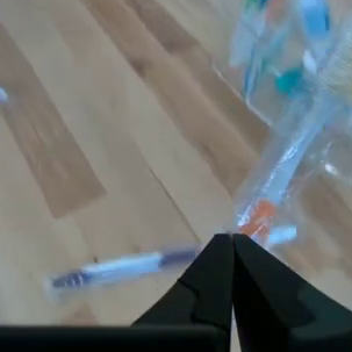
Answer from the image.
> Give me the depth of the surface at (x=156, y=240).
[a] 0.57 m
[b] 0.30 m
b
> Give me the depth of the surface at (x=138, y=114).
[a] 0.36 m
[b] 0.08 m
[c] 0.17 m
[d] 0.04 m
a
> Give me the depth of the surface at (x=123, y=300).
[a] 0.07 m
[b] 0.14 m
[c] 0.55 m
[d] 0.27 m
d
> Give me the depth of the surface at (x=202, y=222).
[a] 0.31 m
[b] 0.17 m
a
